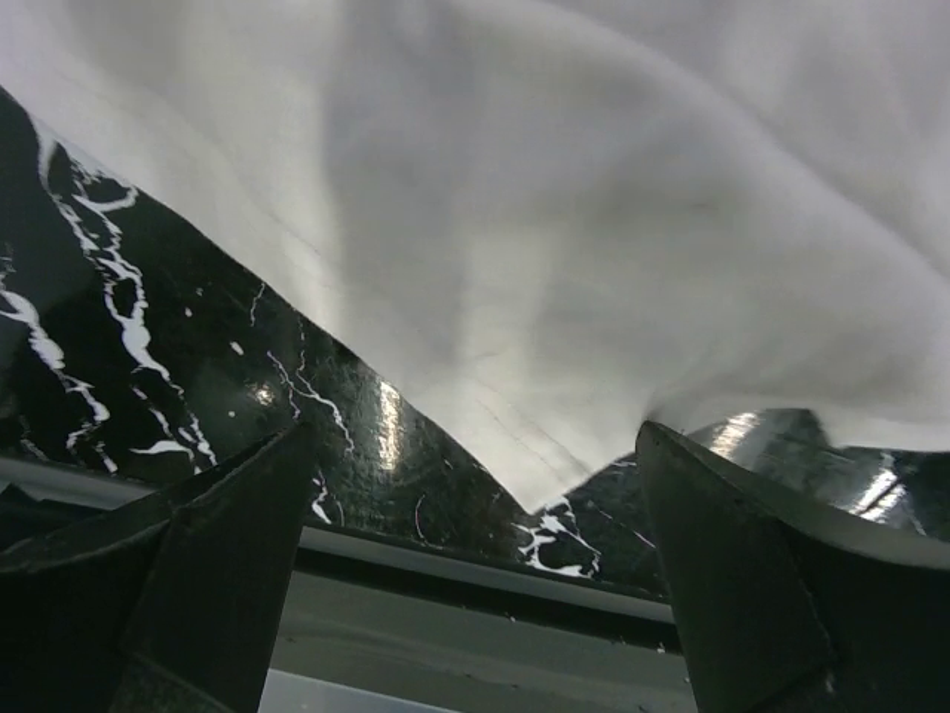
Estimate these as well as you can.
jaw tip to the white cloth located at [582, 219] distance = 6.2 cm
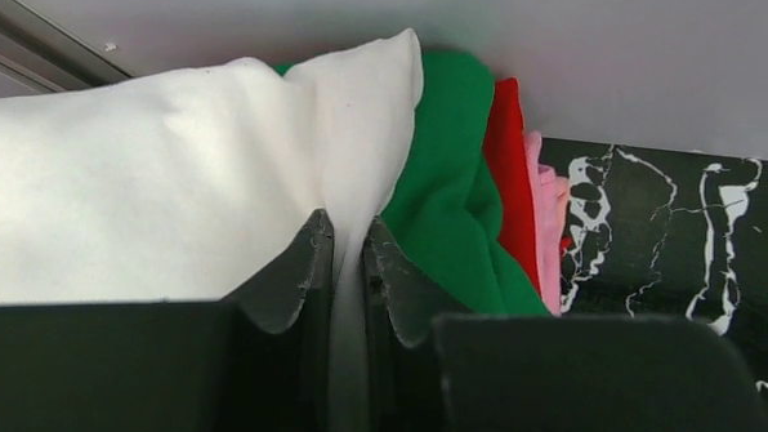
jaw tip to the white cloth located at [156, 187] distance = 8.9 cm
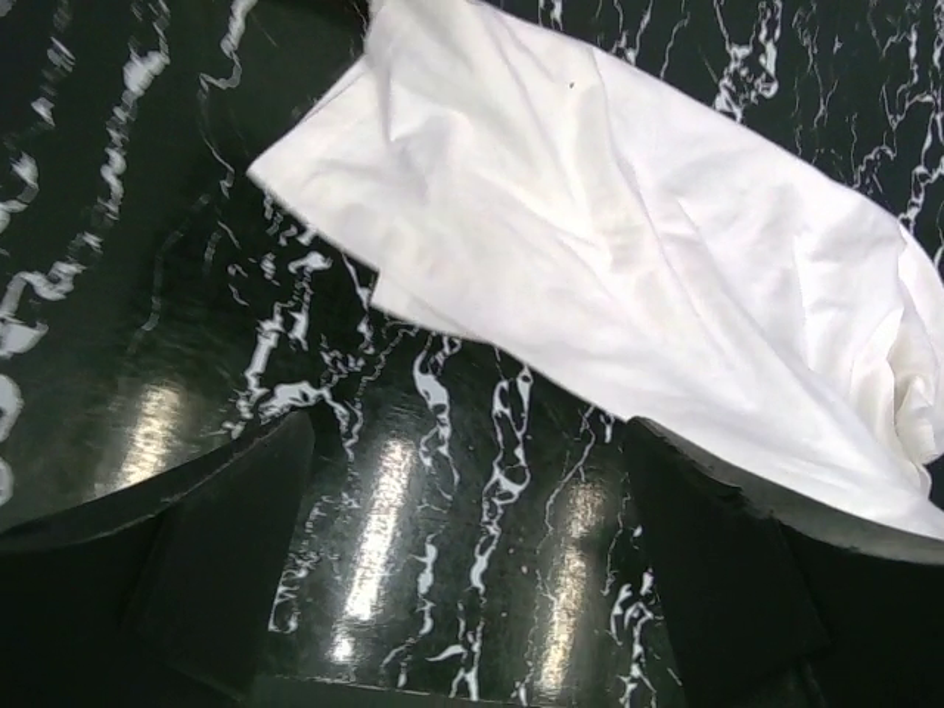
jaw tip to the white cloth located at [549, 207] distance = 25.3 cm
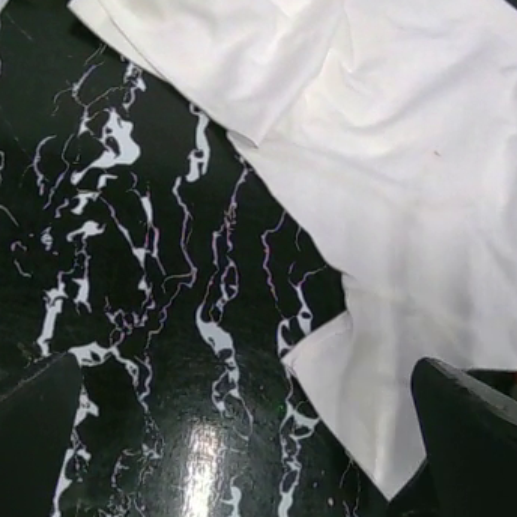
jaw tip to the white cloth located at [436, 139] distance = 36.6 cm
